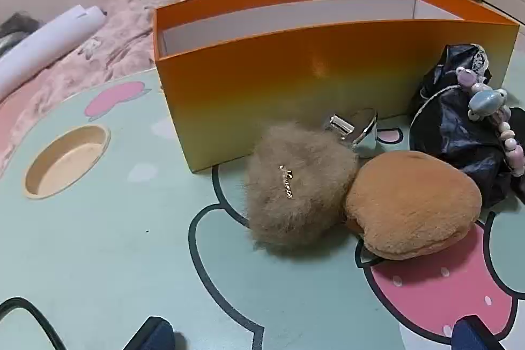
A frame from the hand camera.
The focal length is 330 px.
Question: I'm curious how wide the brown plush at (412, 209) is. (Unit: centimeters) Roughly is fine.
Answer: 5 centimeters

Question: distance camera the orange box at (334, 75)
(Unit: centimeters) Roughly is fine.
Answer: 16 centimeters

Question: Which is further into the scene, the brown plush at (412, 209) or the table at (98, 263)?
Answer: the table

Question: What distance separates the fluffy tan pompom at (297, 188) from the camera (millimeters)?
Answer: 119 millimeters

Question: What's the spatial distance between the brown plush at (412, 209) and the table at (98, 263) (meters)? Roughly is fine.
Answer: 0.14 meters

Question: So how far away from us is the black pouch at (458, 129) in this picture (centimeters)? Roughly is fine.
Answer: 13 centimeters

